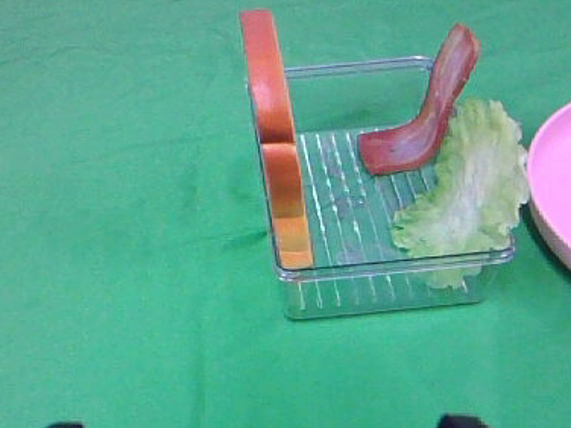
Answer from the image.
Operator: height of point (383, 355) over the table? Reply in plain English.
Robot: Its height is 0 millimeters.
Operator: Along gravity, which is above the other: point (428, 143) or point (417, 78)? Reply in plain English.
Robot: It's point (417, 78).
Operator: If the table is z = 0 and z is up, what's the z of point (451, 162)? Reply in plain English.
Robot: It's 33 millimeters up.
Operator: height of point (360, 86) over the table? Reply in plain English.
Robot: It's 33 millimeters up.
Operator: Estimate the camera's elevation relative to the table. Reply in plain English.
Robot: The camera is at 355 millimeters.
